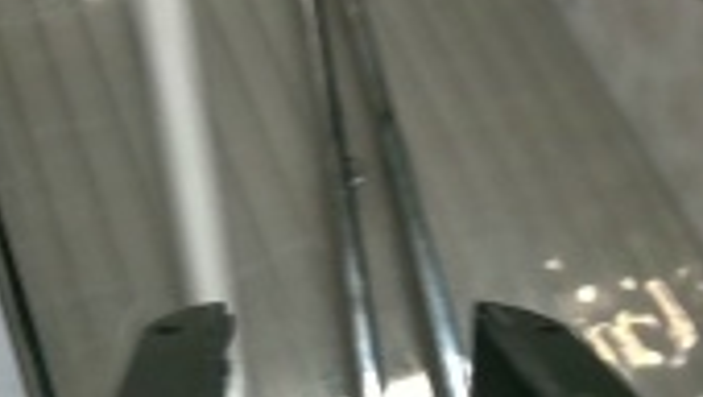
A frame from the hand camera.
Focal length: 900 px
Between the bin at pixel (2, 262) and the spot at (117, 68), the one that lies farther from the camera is the spot at (117, 68).
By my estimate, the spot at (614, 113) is 23.2 cm from the camera.
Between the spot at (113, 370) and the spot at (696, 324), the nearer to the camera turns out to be the spot at (113, 370).
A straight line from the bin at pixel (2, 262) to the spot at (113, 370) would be 3.4 cm long.
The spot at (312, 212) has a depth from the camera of 20.5 cm.
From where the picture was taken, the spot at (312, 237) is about 20.1 cm away.
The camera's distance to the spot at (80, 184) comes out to 19.9 cm.
